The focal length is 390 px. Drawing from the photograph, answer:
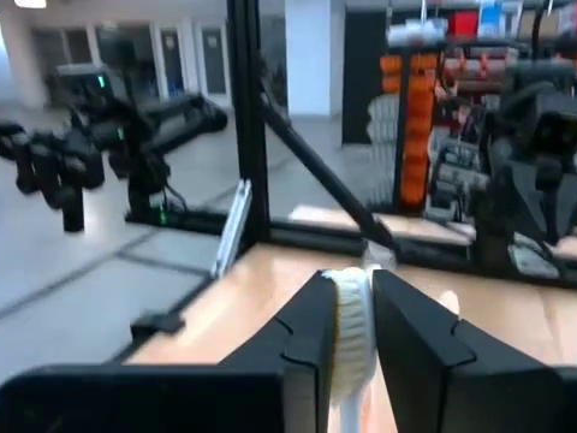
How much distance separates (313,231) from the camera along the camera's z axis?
641 mm

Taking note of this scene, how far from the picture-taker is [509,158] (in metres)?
0.334

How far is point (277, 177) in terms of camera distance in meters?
3.570

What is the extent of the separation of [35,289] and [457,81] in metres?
2.487

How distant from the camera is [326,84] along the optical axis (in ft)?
16.039

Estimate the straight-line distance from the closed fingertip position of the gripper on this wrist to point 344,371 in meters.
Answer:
0.024

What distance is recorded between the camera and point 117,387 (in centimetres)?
3.6

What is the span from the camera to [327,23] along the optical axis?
15.168 ft

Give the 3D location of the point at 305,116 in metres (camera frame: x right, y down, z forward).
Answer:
(0.243, -1.356, 5.244)

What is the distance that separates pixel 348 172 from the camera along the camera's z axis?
3.511 m

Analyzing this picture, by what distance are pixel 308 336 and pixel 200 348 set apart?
0.380 m

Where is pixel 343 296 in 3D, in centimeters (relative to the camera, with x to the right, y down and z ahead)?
(1.5, 2.2, 10.6)

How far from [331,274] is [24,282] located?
2.540m

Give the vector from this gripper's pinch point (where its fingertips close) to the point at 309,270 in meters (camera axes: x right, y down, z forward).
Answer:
(0.013, 0.058, 0.449)

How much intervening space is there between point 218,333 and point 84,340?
1.529 metres

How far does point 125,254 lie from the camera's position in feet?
7.931

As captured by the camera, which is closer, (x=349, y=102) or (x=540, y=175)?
(x=540, y=175)

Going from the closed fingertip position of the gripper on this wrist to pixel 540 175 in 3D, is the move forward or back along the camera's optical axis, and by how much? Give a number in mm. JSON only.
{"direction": "forward", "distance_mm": 218}

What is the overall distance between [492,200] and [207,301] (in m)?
0.347

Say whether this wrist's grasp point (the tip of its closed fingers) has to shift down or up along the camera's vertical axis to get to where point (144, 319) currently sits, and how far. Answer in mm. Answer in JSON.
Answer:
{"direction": "down", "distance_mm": 98}

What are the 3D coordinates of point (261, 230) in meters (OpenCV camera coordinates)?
(-0.043, 0.022, 0.635)

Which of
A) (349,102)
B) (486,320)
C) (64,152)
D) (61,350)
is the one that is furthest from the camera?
(349,102)

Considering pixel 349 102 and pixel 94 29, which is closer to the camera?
pixel 349 102

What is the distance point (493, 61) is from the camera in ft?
5.989

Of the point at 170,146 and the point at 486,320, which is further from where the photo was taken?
the point at 170,146

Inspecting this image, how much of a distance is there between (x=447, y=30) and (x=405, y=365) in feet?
7.930

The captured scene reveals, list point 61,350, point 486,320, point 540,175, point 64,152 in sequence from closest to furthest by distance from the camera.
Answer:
point 540,175
point 486,320
point 64,152
point 61,350
